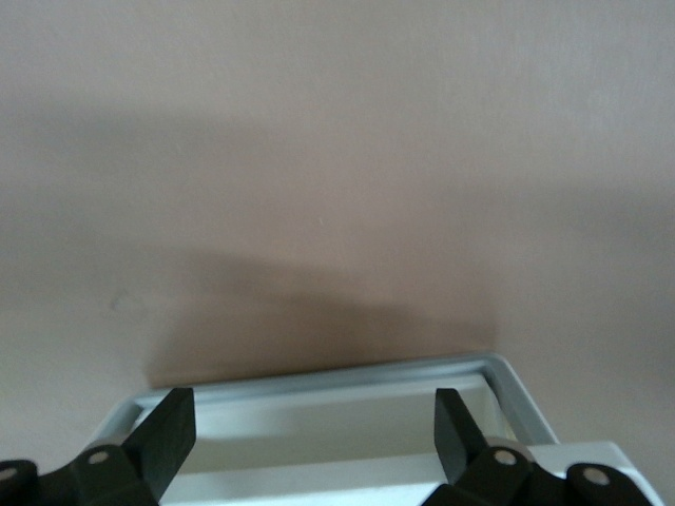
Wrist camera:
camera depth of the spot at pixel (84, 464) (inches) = 4
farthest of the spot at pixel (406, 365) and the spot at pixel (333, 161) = spot at pixel (406, 365)
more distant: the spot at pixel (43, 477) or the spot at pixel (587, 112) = spot at pixel (587, 112)
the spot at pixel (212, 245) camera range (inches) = 11
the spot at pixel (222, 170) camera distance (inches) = 10
